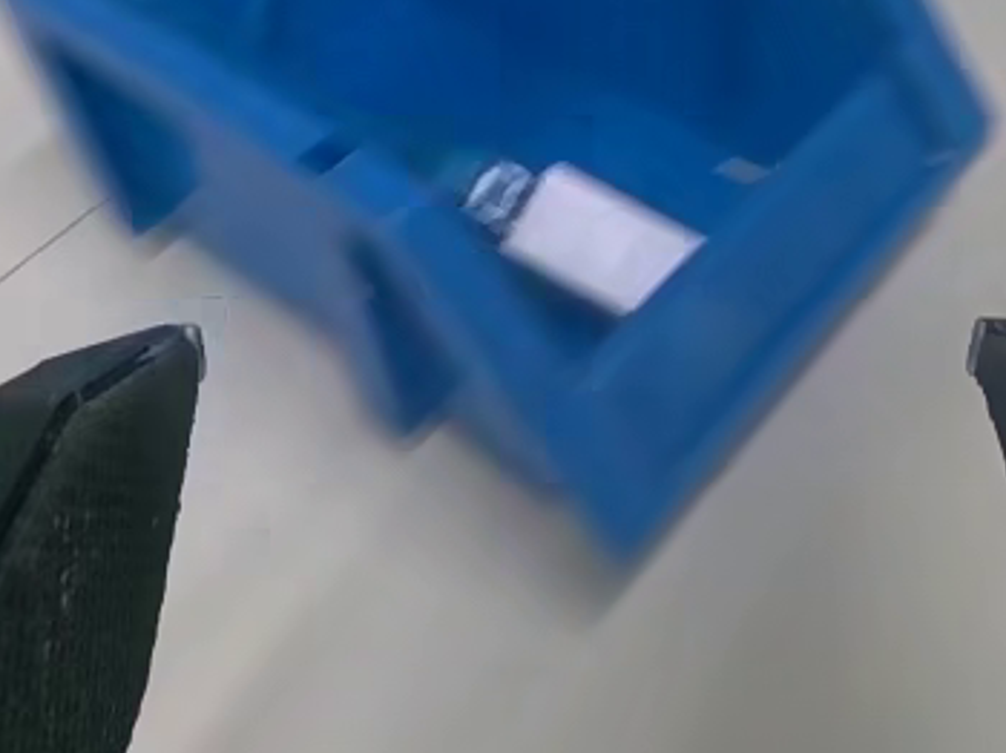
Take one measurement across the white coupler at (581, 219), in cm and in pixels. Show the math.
Actual span ~ 2.3 cm
Endpoints: (549, 279), (602, 183)
Span in the image = sqrt((602 - 549)**2 + (279 - 183)**2) = 110 px
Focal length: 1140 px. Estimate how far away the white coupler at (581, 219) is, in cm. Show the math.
Depth = focal length * actual span / span in the image = 1140 * 2.3 / 110 = 23.8 cm
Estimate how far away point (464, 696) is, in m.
0.19
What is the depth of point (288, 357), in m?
0.24
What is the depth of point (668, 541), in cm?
20.8
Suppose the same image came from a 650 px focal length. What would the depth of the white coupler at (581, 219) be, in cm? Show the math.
Depth = focal length * actual span / span in the image = 650 * 2.3 / 110 = 13.6 cm
